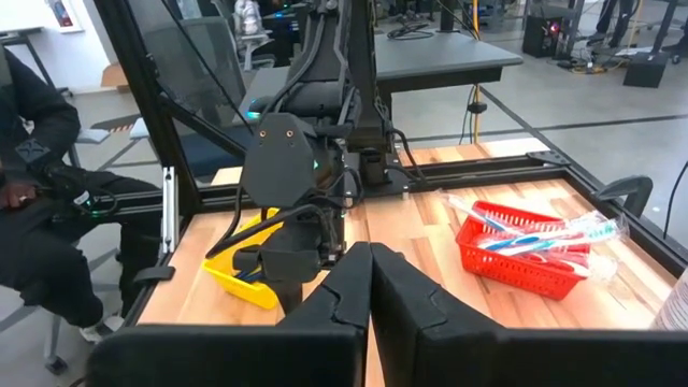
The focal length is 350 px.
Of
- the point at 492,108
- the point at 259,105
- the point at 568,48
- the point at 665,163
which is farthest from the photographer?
the point at 568,48

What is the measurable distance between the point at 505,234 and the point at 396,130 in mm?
253

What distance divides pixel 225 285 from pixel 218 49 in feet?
5.742

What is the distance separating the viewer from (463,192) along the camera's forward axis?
2.155ft

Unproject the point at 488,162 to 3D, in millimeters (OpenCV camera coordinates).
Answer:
(300, -67, 705)

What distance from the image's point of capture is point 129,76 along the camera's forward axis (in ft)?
1.750

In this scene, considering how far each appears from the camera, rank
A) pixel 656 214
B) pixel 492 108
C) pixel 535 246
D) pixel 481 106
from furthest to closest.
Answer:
pixel 492 108, pixel 656 214, pixel 481 106, pixel 535 246

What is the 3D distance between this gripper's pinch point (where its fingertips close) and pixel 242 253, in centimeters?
28.5

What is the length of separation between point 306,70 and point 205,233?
40.0cm

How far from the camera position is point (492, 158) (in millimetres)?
718

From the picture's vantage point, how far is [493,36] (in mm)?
5484

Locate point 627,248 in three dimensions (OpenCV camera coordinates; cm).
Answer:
(41.6, 7.7, 50.0)

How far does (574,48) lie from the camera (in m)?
4.382

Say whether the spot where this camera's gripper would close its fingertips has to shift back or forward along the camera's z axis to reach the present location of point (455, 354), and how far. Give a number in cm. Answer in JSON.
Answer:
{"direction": "back", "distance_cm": 6.2}

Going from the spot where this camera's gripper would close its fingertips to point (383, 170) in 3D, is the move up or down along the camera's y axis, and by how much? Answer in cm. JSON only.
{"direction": "up", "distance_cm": 6.7}

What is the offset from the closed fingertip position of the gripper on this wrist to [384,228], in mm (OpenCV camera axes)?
(63, 37, 482)

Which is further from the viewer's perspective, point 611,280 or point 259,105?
point 259,105

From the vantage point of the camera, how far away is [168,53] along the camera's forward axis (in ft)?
5.893

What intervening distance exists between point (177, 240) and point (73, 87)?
213.96 inches

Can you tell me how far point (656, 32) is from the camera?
3.988m

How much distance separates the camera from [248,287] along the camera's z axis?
439 millimetres

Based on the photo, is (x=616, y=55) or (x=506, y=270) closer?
(x=506, y=270)

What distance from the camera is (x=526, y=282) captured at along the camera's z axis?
1.451 feet

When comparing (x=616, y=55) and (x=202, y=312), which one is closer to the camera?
(x=202, y=312)

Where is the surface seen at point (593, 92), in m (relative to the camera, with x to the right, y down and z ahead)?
(2.487, -1.010, 3.382)

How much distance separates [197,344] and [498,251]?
488mm

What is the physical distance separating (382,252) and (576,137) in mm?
3162
